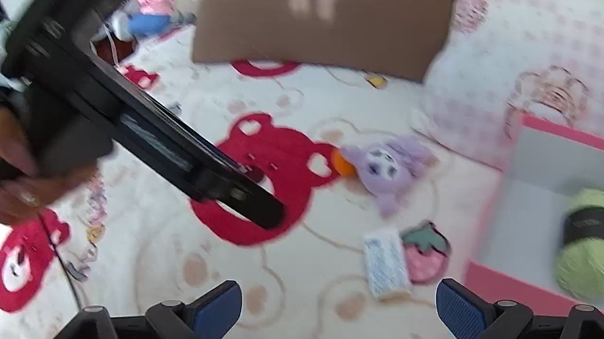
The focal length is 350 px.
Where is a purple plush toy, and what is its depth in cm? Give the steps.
Position in the image: (388, 166)
Endpoints: (362, 183), (422, 144)
Apparent size = √((422 - 362)² + (183 - 144)²) = 72 px
Actual size ≈ 9.6 cm
Depth = focal length × actual size / apparent size = 350 × 9.6 / 72 = 46.7 cm
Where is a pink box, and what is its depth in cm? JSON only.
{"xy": [555, 160], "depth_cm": 36.6}
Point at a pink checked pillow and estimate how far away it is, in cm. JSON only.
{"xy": [576, 27], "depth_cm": 33.2}
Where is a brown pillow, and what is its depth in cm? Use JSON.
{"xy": [385, 20], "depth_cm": 51.8}
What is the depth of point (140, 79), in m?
0.775
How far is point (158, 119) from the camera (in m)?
0.129
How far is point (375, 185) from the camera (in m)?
0.440
